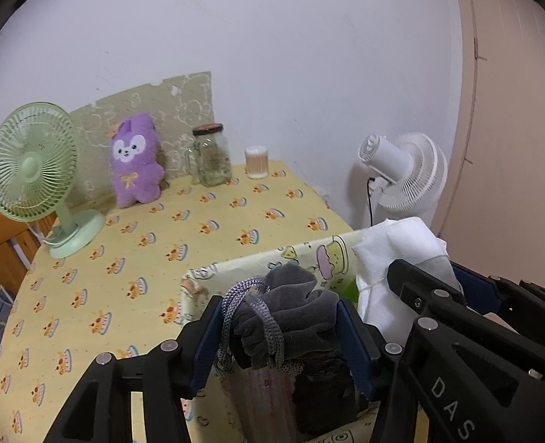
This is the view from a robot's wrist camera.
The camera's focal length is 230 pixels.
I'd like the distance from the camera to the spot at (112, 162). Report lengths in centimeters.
45.9 cm.
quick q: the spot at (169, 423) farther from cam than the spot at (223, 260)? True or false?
False.
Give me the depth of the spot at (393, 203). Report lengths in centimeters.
63.7 cm.
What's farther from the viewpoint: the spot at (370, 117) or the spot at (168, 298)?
The spot at (370, 117).
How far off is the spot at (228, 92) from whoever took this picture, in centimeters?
54.1 cm.
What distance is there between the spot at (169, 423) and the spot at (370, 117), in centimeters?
85.7 cm.
